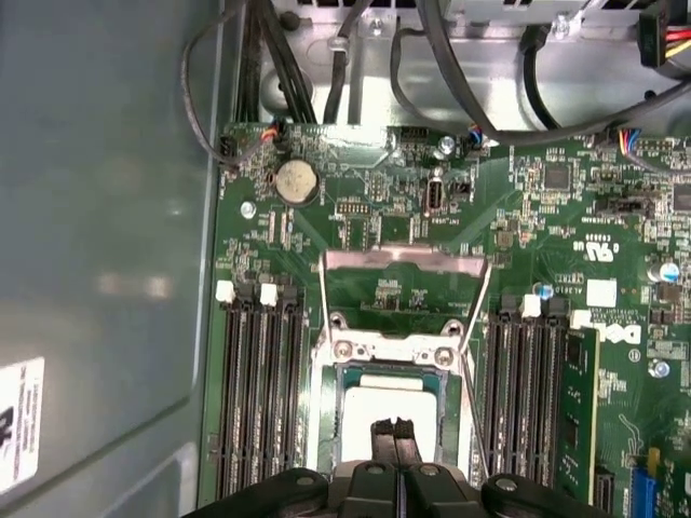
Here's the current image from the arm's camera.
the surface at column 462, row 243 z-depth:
202 millimeters.
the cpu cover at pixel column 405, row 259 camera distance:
196 millimeters.
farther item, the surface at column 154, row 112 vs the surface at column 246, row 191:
The surface at column 246, row 191.
